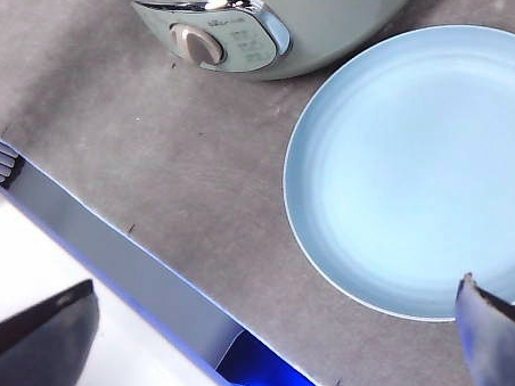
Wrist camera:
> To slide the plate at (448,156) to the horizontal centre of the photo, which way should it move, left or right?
left
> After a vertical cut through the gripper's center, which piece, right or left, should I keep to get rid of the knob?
right
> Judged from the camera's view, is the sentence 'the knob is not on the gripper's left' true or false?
false
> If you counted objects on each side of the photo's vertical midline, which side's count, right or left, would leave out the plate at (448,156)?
left
